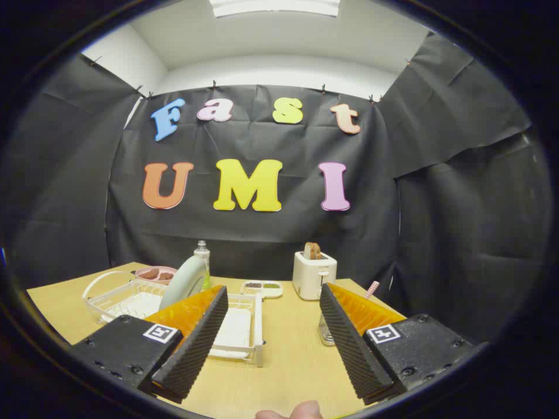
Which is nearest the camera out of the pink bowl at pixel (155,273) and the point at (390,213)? the pink bowl at pixel (155,273)
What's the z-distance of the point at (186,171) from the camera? ~916 millimetres
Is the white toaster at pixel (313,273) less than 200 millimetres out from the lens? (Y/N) N
